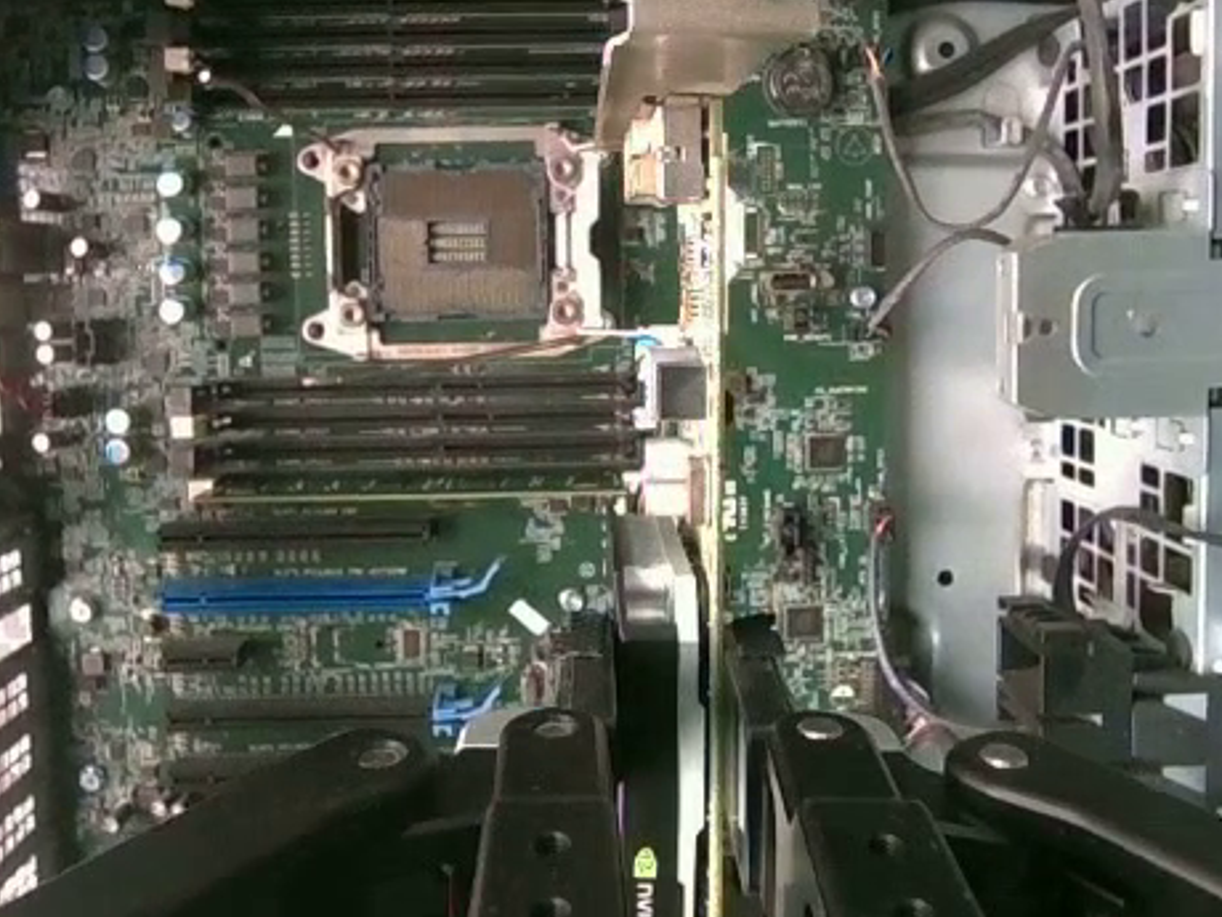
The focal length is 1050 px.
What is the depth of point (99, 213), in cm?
34.2
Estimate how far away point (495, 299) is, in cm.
34.5
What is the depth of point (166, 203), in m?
0.342
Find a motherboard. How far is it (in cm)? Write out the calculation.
Pixel: (375, 344)
Edges: (26, 415), (879, 355)
Size in pixels = √((879 − 26)² + (415 − 355)²) = 855 px
Physical size ≈ 28.3 cm
Depth = focal length × physical size / size in pixels = 1050 × 28.3 / 855 = 34.8 cm
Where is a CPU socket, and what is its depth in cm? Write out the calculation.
Pixel: (458, 229)
Edges: (325, 243), (588, 243)
Size in pixels = 588 − 325 = 263 px
Physical size ≈ 8.5 cm
Depth = focal length × physical size / size in pixels = 1050 × 8.5 / 263 = 33.9 cm
